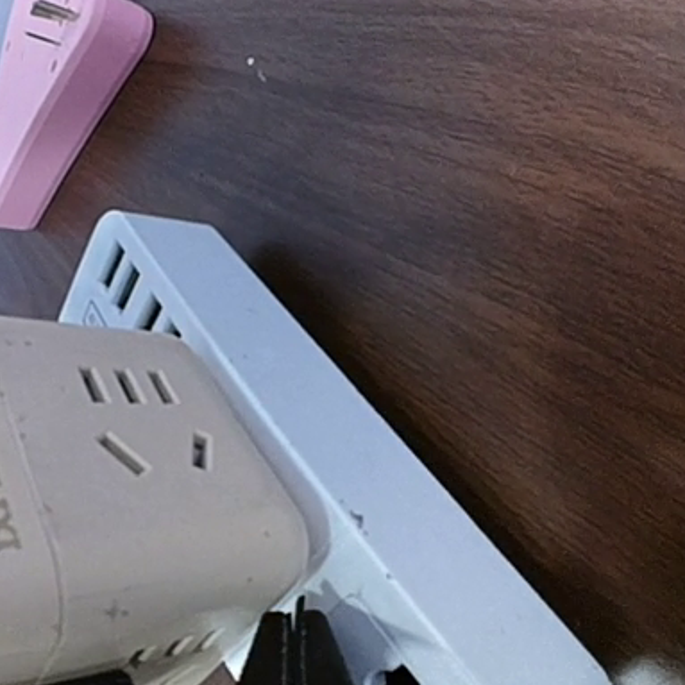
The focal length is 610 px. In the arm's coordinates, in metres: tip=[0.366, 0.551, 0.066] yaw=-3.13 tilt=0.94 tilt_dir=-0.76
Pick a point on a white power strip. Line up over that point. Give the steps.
White power strip: pixel (424, 603)
Going straight down, the gripper lands at: (290, 639)
Gap right in the picture ≈ 0.021 m
Gap up in the picture ≈ 0.008 m
Picture right, in the arm's axes = (cos(yaw), sin(yaw)) = (cos(-3.13), sin(-3.13)) = (-1.000, -0.012)
Picture up, in the arm's axes = (-sin(yaw), cos(yaw)) = (0.012, -1.000)
Move = gap right × picture right + gap up × picture up = 0.021 × (-1.000, -0.012) + 0.008 × (0.012, -1.000) = (-0.021, -0.008) m
Goal = tip + move = (0.366, 0.551) + (-0.021, -0.008) = (0.345, 0.543) m
Distance to move = √((-0.021)² + (-0.008)²) = 0.022 m
Already lined up (within 0.02 m)? 0.022 ≥ 0.02, so no
